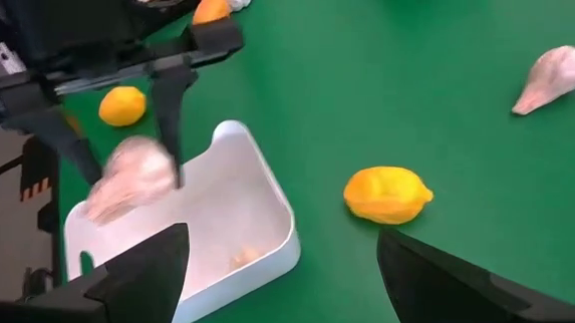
<question>Which side of the yellow lemon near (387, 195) would you tap to send it toward the middle of the picture, left or right?</question>
<answer>right</answer>
<question>Which side of the yellow lemon, left or right from the camera's view, can a gripper come in from sideways with no risk of bumping the garlic bulb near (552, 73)?</question>
<answer>left</answer>
<question>From the wrist camera's view, on which side of the gripper, right or left, could another object sit while sharing the garlic bulb's side?</question>
<answer>right</answer>
